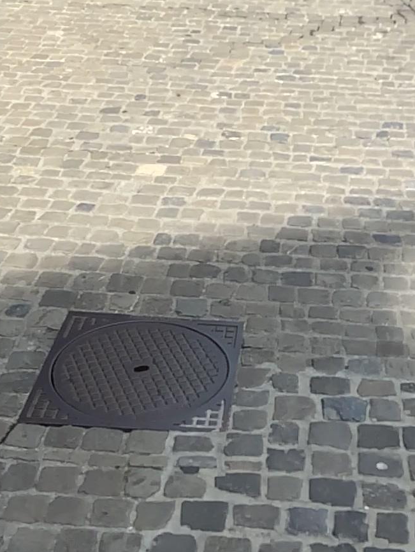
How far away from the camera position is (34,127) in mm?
4218

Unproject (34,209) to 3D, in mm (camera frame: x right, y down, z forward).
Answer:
(-598, -235, 3552)

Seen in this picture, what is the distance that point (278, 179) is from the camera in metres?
3.78

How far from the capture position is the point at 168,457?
7.87 ft

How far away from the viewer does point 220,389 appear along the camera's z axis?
8.63ft

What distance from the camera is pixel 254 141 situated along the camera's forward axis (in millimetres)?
4097

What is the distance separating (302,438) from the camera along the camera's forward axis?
245 cm

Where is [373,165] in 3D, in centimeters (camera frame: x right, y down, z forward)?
(65, -43, 389)

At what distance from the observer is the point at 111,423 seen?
251 centimetres

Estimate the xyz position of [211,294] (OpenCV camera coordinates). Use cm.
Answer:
(1, 6, 305)

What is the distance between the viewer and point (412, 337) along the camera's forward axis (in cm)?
283

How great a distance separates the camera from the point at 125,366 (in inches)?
107
